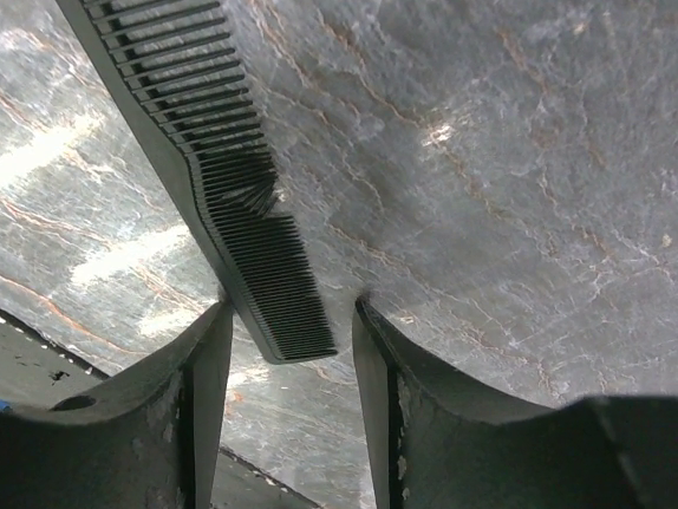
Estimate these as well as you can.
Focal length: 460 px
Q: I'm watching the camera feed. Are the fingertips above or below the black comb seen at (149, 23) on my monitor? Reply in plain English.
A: The fingertips appear below the black comb seen at (149, 23) in the image.
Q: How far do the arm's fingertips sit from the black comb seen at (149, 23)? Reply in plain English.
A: Measured at the fingertips, my distance to the black comb seen at (149, 23) is 0.093 m.
